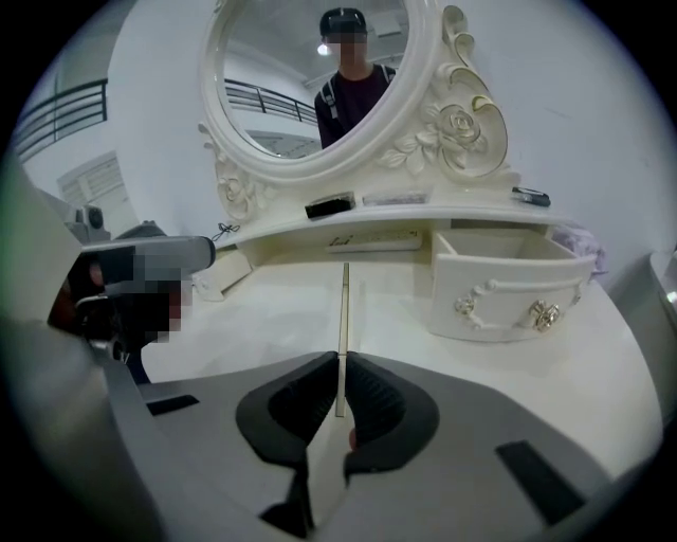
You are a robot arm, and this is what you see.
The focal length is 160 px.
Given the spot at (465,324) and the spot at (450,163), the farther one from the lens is the spot at (450,163).
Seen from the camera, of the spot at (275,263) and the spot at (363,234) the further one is the spot at (275,263).
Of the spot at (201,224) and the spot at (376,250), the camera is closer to the spot at (376,250).
